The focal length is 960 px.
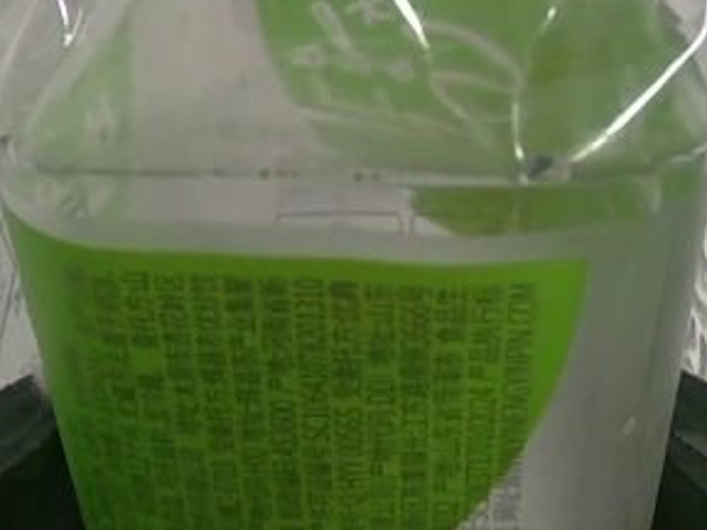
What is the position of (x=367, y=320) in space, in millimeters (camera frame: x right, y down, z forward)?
(1, 4, 64)

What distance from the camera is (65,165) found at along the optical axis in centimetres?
6.5

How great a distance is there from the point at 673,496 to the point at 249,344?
3.9 centimetres

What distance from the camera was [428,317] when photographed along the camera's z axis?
0.207 feet

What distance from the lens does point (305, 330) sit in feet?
0.211

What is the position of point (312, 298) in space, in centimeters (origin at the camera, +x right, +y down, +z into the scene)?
(-0.3, 0.2, 6.3)

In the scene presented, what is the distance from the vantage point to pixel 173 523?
7.6 cm

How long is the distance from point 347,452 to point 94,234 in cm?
2.3

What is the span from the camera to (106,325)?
68 mm

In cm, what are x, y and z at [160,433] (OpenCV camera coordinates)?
(-1.4, 1.2, 7.1)

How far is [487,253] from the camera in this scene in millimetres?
61

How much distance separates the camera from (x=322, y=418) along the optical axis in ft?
0.223

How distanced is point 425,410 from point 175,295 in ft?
0.061

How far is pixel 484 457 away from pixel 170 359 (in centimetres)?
2.3

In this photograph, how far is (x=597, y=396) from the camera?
7.0 centimetres

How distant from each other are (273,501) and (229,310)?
1.6cm

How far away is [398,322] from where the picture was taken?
63 mm
